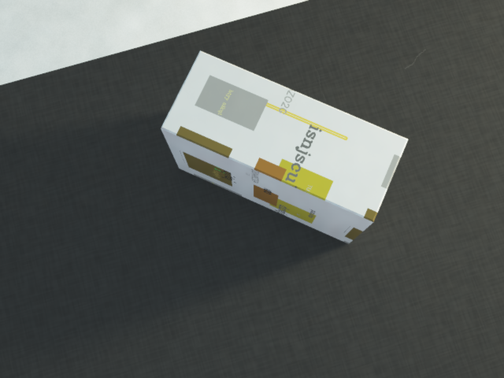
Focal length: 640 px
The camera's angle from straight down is 12 deg.
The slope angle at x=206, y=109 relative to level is 0 deg.
